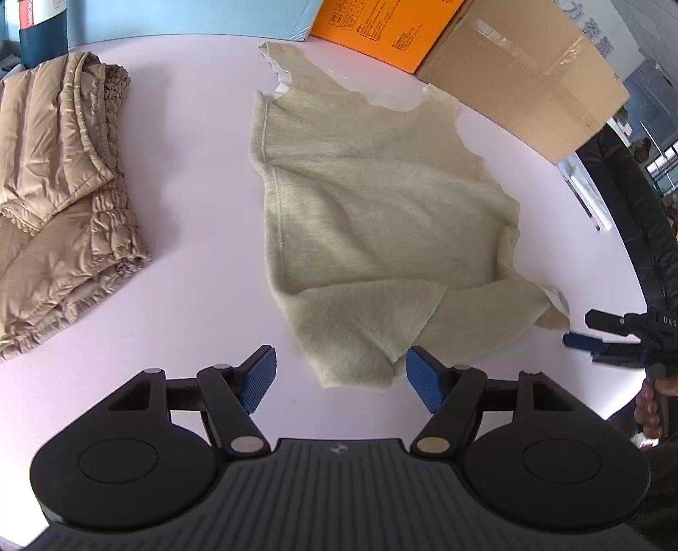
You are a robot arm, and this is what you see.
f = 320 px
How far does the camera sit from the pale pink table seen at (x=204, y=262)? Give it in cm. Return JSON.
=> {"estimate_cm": 18.9}
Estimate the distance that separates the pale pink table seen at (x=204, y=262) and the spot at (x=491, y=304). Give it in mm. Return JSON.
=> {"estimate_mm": 241}
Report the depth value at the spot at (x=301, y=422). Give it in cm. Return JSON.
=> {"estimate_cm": 16.9}
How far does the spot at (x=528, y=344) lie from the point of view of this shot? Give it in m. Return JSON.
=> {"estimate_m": 0.271}
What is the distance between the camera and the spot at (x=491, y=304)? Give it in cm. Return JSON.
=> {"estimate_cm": 26.8}
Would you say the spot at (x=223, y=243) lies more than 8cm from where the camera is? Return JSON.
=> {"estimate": true}
